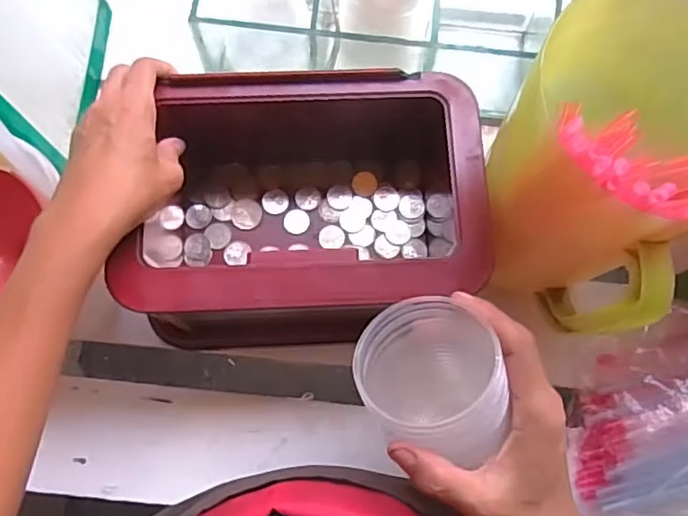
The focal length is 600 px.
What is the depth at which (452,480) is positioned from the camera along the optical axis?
1.012 ft

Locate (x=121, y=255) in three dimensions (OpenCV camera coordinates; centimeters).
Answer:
(-14.8, -0.1, 40.0)

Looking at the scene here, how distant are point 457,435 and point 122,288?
0.230 m

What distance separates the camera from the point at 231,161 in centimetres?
52.9

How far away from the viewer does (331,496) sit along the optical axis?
345 mm

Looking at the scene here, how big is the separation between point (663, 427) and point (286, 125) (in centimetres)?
39.2

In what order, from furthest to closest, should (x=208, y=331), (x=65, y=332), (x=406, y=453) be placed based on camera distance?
(x=208, y=331), (x=65, y=332), (x=406, y=453)

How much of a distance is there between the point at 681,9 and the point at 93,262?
1.218ft

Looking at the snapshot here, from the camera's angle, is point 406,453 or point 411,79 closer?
point 406,453

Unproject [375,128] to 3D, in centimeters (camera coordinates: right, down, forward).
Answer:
(2.8, -11.5, 53.2)

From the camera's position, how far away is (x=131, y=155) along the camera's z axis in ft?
1.214

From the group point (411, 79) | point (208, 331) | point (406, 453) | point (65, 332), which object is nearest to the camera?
point (406, 453)

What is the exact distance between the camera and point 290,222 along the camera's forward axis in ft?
1.698

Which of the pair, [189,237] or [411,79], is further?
[189,237]

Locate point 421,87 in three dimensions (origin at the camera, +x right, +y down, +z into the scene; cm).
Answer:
(5.6, -12.4, 43.5)

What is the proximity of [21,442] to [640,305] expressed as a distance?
34.4cm

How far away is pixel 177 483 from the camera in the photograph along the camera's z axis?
1.595 ft

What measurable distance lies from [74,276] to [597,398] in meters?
0.399

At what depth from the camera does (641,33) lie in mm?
370

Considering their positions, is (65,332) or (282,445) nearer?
(65,332)

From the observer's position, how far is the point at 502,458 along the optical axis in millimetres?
322

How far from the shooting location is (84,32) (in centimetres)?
55.5

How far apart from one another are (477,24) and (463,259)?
12.01 inches
